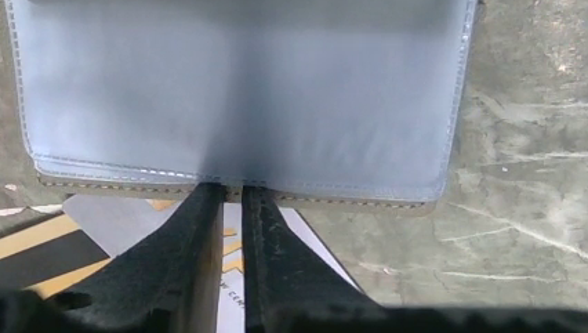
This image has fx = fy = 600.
Operator: From this vantage point, how far off is point <482, 149>? Answer in a sentence.
Robot: The distance between the lens and point <482, 149> is 15 centimeters.
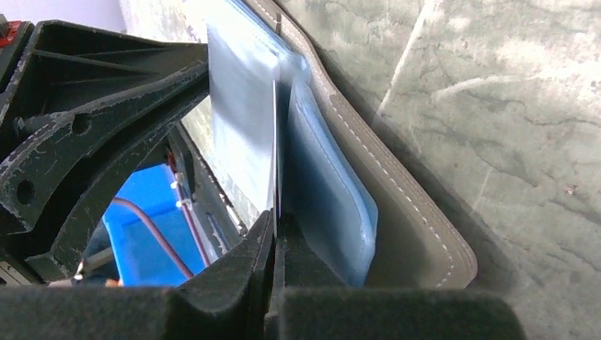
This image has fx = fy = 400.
Operator: From this vantage point, how far off is point <588, 310>? Answer in a sentence.
Robot: The distance between the lens and point <588, 310> is 7 centimeters.
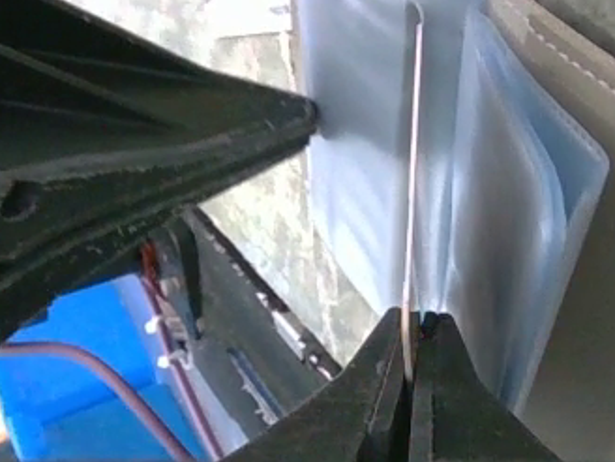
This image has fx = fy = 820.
Operator: From this vantage point, how far off is point <524, 2>? Answer in a sentence.
Robot: The distance between the lens and point <524, 2> is 14 centimeters.
